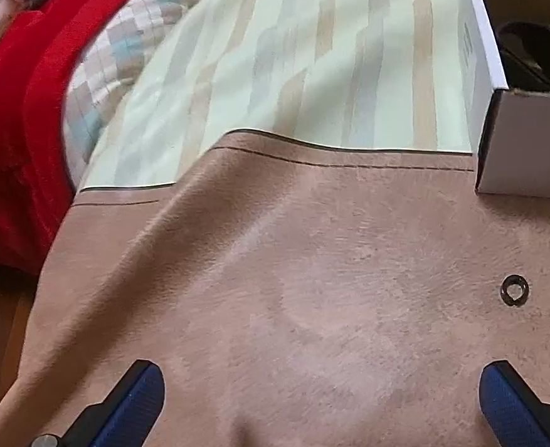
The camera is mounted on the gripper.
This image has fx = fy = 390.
- distance camera the bed located at 2,107
- The bed located at 2,107 sits 295 millimeters from the camera.
- Give the 3D distance separating the bed located at 2,107 and point 481,402.
- The distance from the bed located at 2,107 to point 481,402 is 424 millimeters.
- Distance of point 228,68 from the lens?
- The z-distance from the camera to point 228,68 is 262 millimeters.
- Depth to point 100,278, please.
- The camera sees point 100,278 at a depth of 181 millimeters.
- If you stretched a string from point 315,114 straight to point 228,68, how long would it be?
- The real-world distance between point 315,114 and point 228,68 is approximately 96 millimeters.
- Depth to point 241,117, please.
- Point 241,117 is at a depth of 232 millimeters.
- What's the camera depth reading for point 101,201?
- The camera sees point 101,201 at a depth of 236 millimeters.
